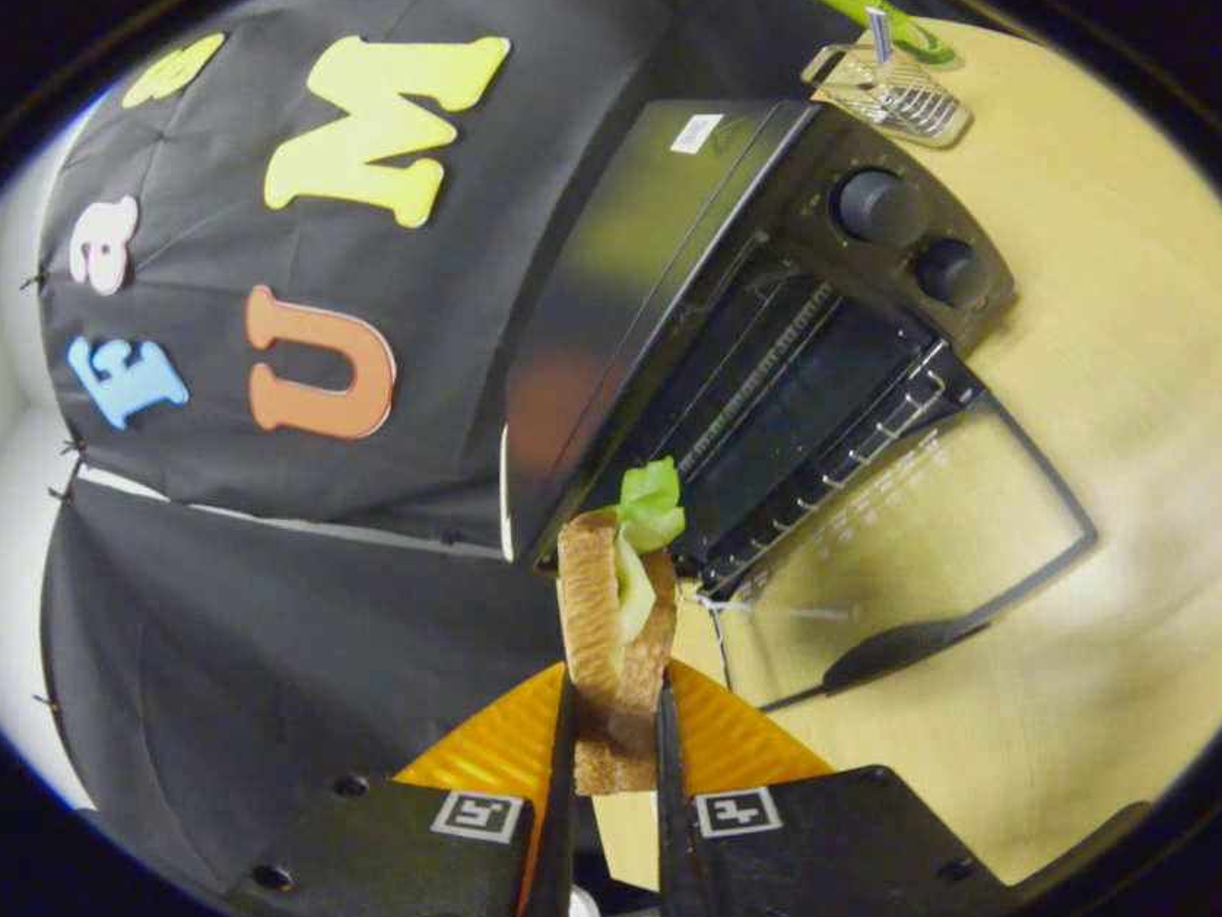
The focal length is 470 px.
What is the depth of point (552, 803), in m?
0.066
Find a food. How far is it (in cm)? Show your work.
Location: (612, 542)
Edges: (562, 627), (675, 627)
Size in the image = 675 - 562 = 113 px
Physical size ≈ 3.3 cm
Depth = focal length * physical size / size in the image = 470 * 3.3 / 113 = 13.7 cm
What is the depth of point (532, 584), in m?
1.093
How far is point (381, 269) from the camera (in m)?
0.558
